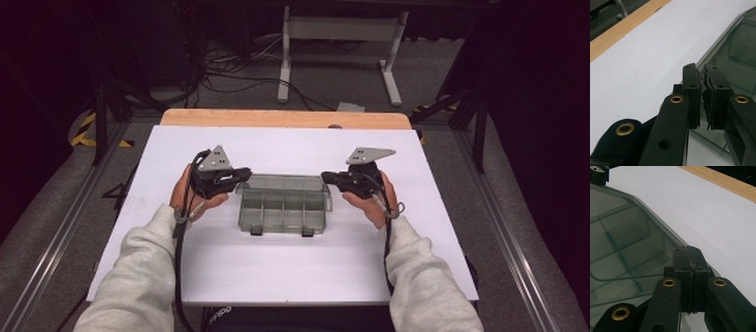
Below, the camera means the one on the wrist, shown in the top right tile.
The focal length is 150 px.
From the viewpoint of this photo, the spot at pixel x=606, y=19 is 185 cm away.
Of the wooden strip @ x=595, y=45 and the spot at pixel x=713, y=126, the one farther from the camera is the wooden strip @ x=595, y=45.
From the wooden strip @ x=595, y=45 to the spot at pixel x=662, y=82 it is 24 cm.
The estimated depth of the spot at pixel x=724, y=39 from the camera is 21 cm.
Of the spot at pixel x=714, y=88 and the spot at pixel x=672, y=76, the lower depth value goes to the spot at pixel x=714, y=88.
